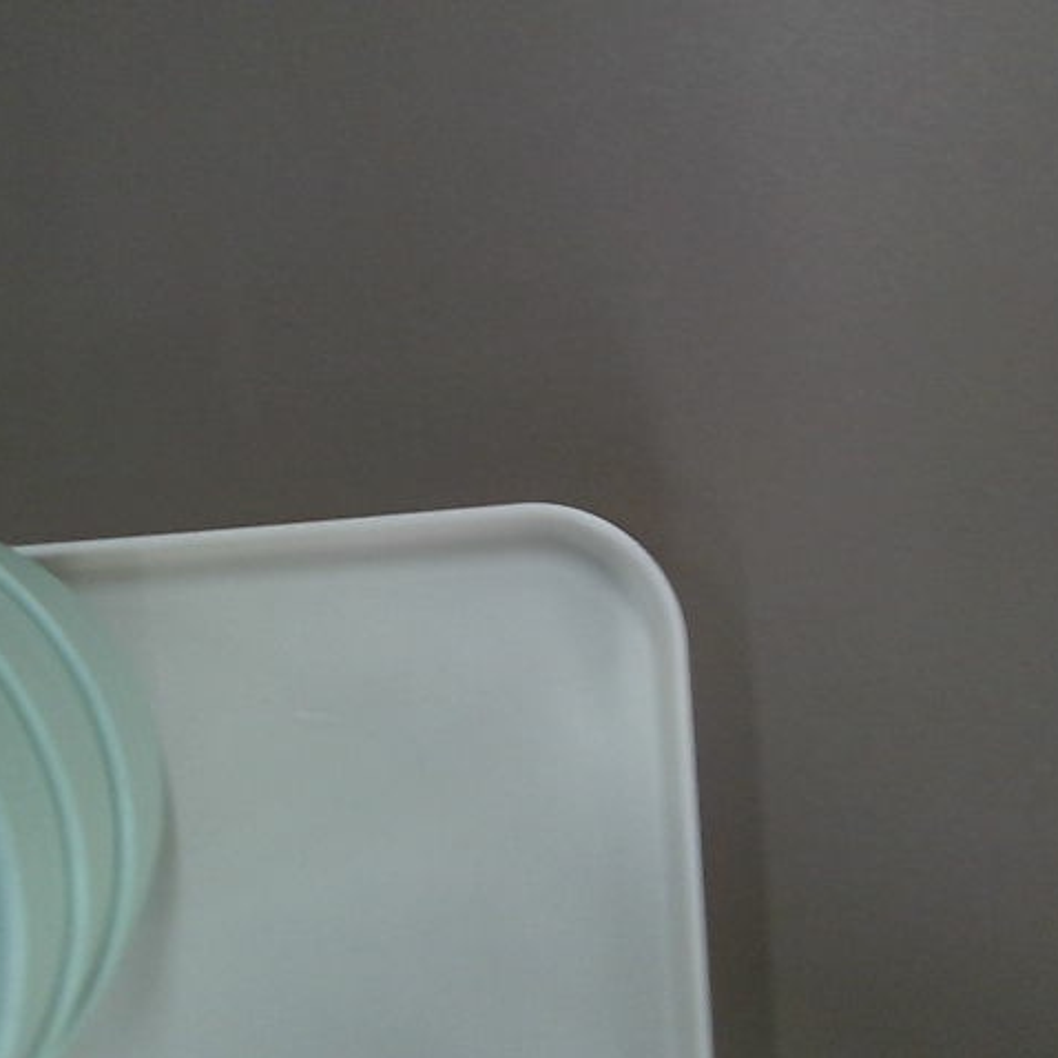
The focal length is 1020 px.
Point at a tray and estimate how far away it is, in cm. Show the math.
Position in the image: (430, 857)
Edges: (172, 813), (691, 777)
Size in pixels = √((691 - 172)² + (813 - 777)²) = 520 px
Physical size ≈ 12.8 cm
Depth = focal length × physical size / size in pixels = 1020 × 12.8 / 520 = 25.1 cm
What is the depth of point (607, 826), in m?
0.244
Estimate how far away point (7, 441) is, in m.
0.259
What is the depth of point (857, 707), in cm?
23.8
